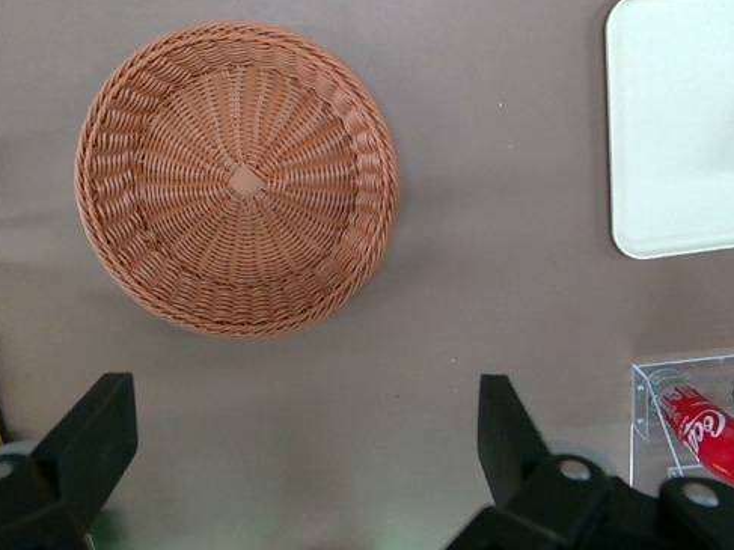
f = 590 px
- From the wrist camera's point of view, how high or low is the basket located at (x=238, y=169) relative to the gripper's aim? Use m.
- 0.010 metres up
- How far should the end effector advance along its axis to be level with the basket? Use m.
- roughly 0.415 metres
